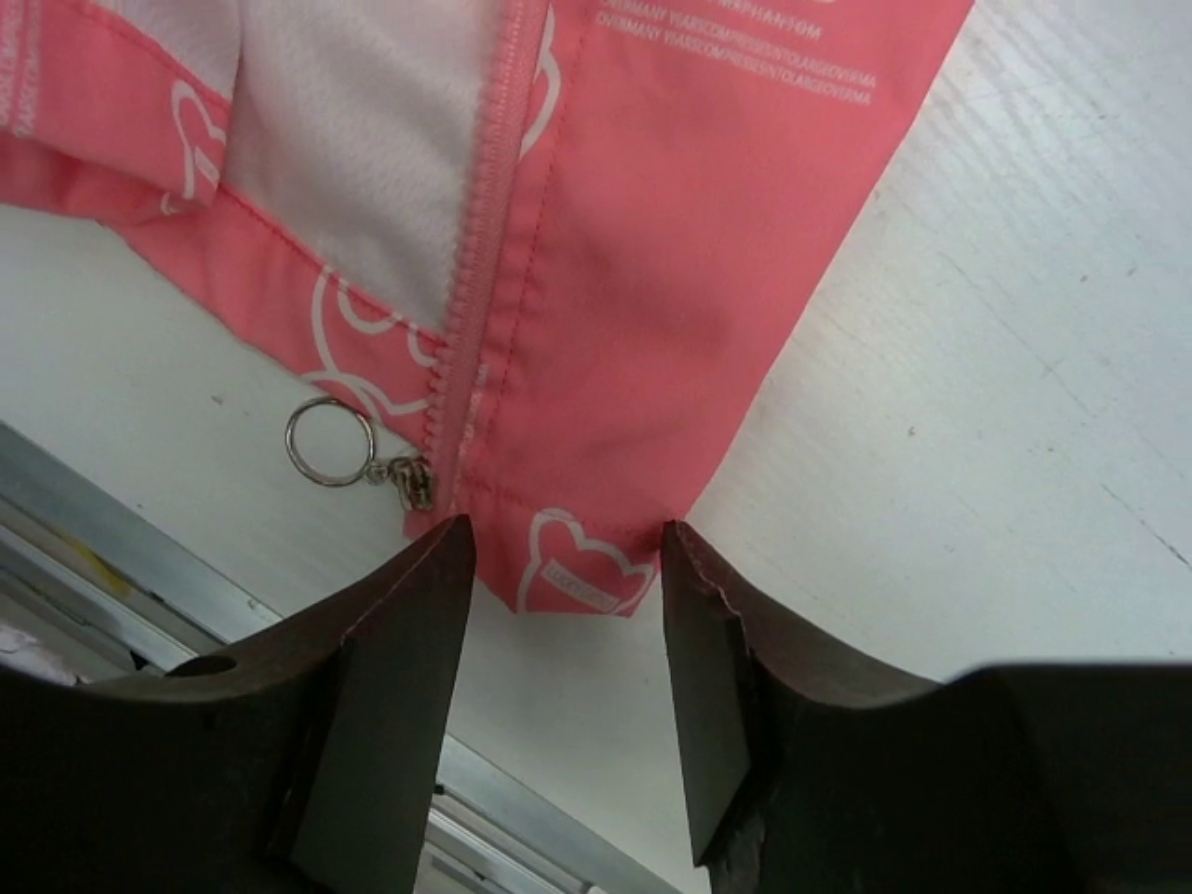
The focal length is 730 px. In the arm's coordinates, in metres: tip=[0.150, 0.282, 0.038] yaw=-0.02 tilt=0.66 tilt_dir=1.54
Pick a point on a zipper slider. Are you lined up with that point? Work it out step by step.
Zipper slider: at (414, 481)
Spot straight below the gripper: (567, 524)
Gap right in the picture: about -0.035 m
Gap up in the picture: about 0.006 m
Picture right, in the arm's axes = (cos(yaw), sin(yaw)) = (cos(-0.02), sin(-0.02)) = (1.000, -0.020)
Picture up, in the arm's axes = (-sin(yaw), cos(yaw)) = (0.020, 1.000)
Move = gap right * picture right + gap up * picture up = -0.035 * (1.000, -0.020) + 0.006 * (0.020, 1.000) = (-0.035, 0.007) m
Goal = tip + move = (0.150, 0.282) + (-0.035, 0.007) = (0.115, 0.289) m
Length of the move = sqrt((-0.035)^2 + 0.007^2) = 0.036 m
Lined up (within 0.02 m)? 0.036 >= 0.02, so no
